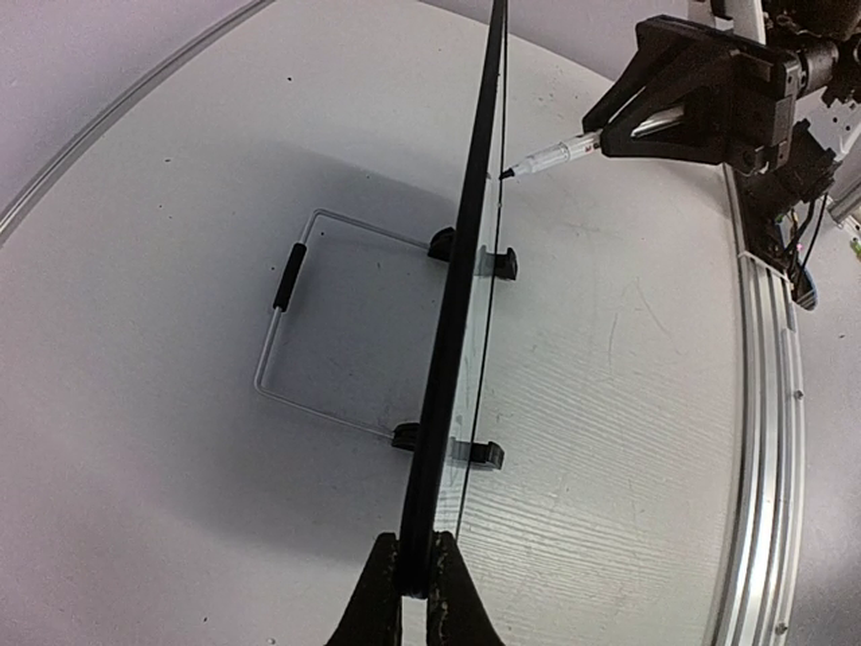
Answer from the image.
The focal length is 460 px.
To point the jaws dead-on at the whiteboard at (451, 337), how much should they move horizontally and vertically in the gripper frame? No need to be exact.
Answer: Go 1 cm to the right and 4 cm up.
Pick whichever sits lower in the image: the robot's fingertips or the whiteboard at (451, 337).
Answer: In the image, the robot's fingertips appear lower than the whiteboard at (451, 337).
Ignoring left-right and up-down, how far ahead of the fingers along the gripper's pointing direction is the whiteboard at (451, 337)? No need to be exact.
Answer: 2 cm in the pointing direction.
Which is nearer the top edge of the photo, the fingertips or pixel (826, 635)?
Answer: The fingertips are closer to the top edge than pixel (826, 635).
